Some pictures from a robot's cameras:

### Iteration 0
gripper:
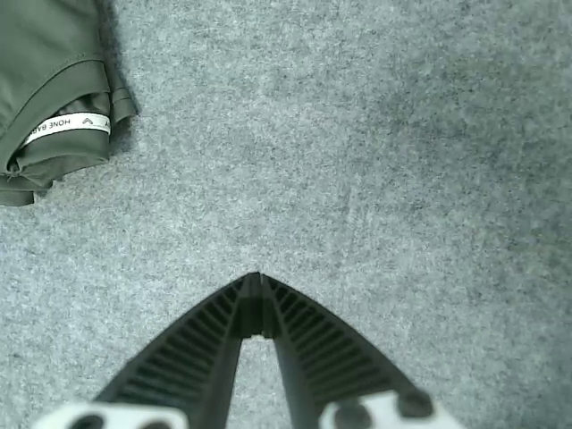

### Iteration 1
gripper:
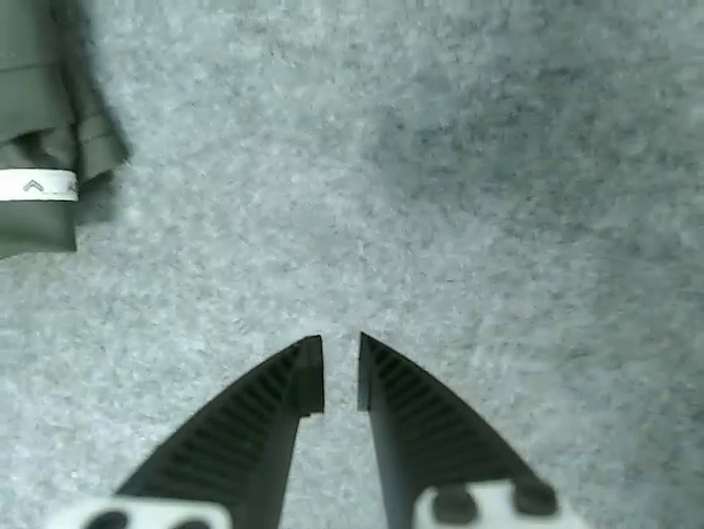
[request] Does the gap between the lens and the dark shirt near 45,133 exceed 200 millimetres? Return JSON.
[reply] {"value": false}
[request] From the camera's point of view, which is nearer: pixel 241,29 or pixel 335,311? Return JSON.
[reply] {"value": "pixel 241,29"}
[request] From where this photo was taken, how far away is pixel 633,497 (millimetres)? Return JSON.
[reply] {"value_mm": 217}
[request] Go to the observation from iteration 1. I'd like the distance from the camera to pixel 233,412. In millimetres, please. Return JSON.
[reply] {"value_mm": 101}
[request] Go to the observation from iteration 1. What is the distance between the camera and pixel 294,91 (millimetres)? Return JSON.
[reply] {"value_mm": 174}
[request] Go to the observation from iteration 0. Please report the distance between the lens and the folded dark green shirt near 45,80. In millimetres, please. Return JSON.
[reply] {"value_mm": 241}
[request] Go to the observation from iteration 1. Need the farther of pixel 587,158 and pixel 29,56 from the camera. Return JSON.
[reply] {"value": "pixel 587,158"}
